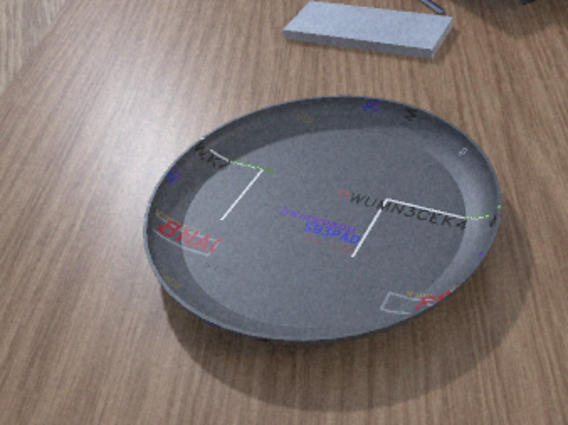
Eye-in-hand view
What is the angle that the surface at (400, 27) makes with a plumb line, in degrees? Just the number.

90

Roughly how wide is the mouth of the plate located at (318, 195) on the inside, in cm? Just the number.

13

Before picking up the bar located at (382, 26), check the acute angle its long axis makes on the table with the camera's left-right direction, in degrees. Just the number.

27

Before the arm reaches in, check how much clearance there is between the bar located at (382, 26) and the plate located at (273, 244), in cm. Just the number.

6

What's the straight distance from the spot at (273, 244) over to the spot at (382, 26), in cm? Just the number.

16

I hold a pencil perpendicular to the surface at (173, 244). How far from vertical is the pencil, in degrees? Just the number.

21

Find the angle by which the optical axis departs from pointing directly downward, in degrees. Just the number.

48

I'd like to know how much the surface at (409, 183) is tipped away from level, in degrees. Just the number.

0

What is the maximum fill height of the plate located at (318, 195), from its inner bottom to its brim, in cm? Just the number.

1

